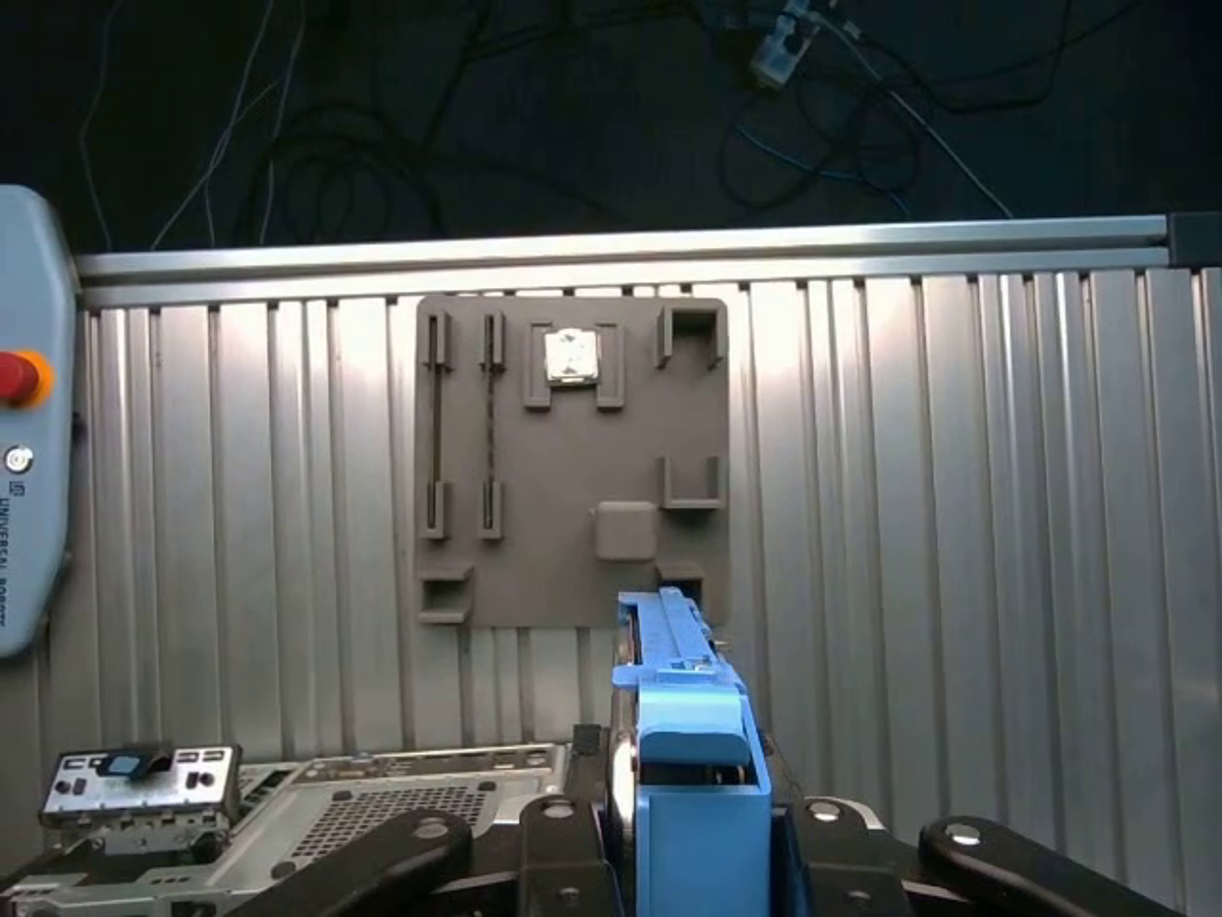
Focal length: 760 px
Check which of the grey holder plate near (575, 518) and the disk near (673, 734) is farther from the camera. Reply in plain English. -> I think the grey holder plate.
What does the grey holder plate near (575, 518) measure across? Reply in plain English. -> Approximately 19.9 centimeters.
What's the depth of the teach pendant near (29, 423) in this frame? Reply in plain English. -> The depth is 46.5 centimeters.
